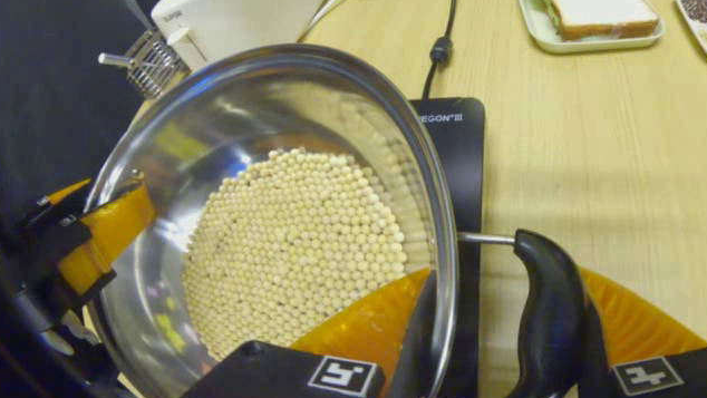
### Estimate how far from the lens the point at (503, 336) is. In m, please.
0.202 metres

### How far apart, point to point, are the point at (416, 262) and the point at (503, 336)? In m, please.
0.086 metres

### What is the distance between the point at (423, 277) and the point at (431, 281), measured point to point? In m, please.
0.013 metres

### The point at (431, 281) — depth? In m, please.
0.128 metres

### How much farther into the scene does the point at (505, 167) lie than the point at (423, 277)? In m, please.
0.120 metres

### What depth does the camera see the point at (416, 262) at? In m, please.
0.187 metres

